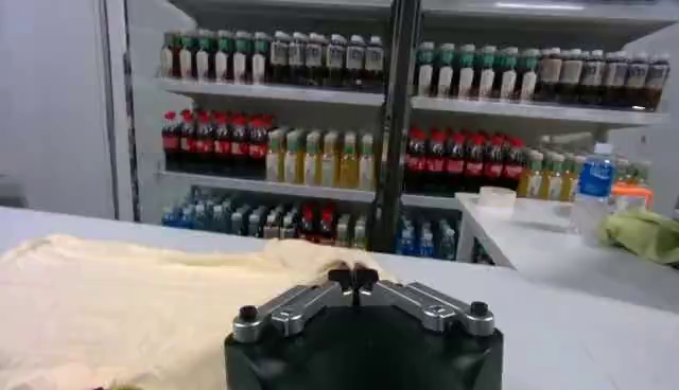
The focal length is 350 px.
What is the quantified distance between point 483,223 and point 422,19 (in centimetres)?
87.9

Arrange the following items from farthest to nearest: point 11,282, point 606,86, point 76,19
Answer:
point 76,19, point 606,86, point 11,282

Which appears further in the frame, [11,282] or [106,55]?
[106,55]

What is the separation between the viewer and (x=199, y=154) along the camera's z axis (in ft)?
4.598

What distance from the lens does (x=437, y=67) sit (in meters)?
1.282

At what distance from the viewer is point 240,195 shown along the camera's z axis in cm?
163.5

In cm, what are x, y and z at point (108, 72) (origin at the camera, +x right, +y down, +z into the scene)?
(-134.1, -73.6, 198.2)

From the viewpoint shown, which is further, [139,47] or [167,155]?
[167,155]

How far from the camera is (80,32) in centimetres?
195.9

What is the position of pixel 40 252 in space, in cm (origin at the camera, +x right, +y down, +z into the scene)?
(-43.8, 7.4, 50.2)

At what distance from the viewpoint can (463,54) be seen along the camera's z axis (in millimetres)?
1258

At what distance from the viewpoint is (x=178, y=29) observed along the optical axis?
150.0 centimetres

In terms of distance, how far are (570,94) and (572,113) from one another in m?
0.081

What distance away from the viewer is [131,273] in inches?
18.24

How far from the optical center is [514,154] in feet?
4.211

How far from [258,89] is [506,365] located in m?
1.221

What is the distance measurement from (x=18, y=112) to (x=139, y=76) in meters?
1.464

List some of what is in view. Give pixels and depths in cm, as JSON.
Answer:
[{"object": "fabric", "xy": [117, 306], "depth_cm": 38.8}]
